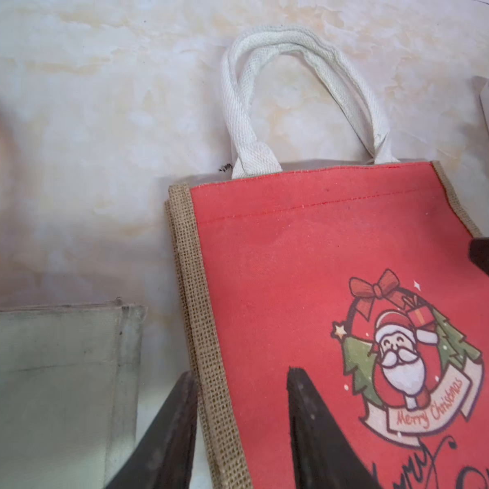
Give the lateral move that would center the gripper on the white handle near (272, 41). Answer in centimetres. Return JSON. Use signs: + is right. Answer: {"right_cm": 3.2}
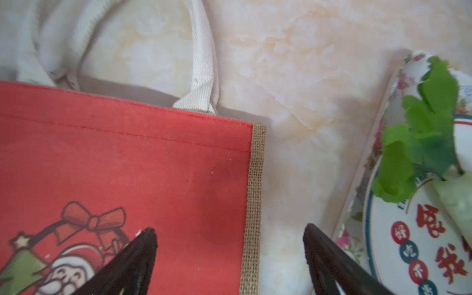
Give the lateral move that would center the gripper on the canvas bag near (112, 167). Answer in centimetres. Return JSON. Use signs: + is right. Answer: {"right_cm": -9.0}
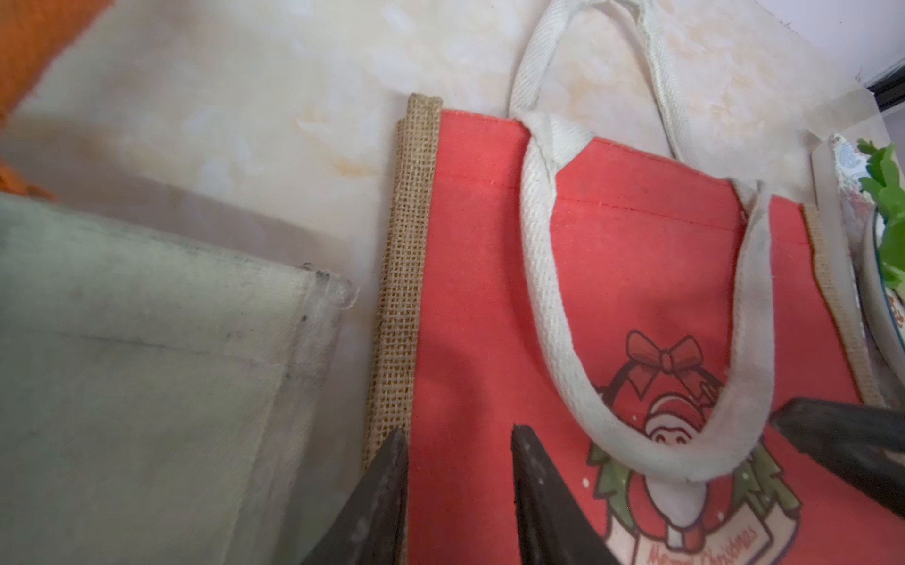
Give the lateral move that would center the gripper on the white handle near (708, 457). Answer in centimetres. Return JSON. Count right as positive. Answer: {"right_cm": 10.3}
